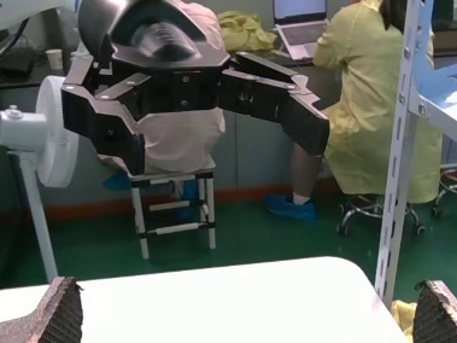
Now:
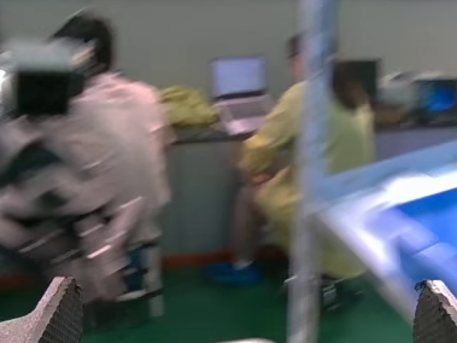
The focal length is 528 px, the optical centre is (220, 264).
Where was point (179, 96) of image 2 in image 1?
[235, 20]
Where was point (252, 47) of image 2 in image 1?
out of view
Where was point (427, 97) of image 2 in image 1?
out of view
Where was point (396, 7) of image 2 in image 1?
out of view
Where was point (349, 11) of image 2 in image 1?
out of view
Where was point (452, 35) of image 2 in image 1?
out of view
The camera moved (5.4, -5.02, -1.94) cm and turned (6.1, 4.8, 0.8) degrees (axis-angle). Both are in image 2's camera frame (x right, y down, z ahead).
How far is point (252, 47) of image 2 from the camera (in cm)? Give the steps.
Match in image 1: out of view, so can't triangulate
Estimated depth ≈ 286.7 cm
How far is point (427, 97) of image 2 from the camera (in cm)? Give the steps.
Match in image 1: out of view, so can't triangulate
Estimated depth ≈ 285.9 cm
